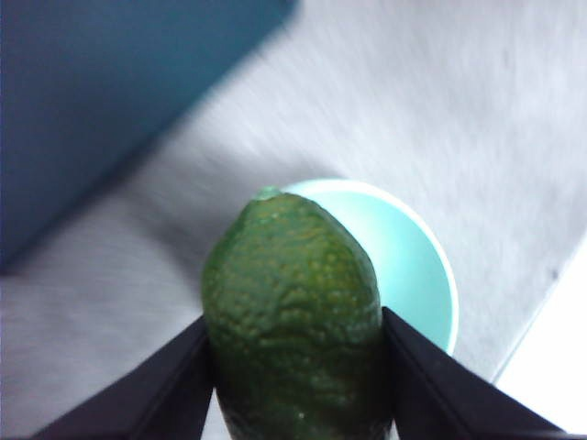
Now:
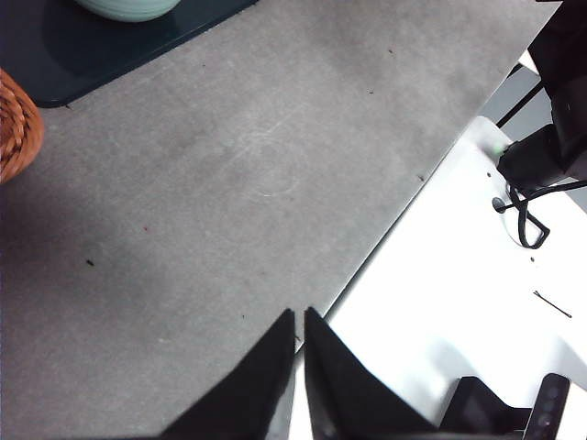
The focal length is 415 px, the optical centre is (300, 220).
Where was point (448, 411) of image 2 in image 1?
out of view
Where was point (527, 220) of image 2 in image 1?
out of view
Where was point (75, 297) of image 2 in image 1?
out of view
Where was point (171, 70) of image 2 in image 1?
[159, 176]
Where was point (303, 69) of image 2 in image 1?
[360, 124]
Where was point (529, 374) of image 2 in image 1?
out of view
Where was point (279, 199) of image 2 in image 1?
hidden
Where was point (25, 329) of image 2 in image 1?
out of view
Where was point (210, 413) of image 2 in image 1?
on the gripper
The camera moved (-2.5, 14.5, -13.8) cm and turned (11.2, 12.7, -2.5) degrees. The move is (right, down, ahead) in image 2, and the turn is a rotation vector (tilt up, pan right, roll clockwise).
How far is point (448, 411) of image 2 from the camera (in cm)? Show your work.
In image 1: out of view, so can't triangulate
Depth by eye ≈ 36.3 cm
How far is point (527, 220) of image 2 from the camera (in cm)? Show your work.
In image 1: out of view, so can't triangulate
Depth by eye ≈ 48.9 cm
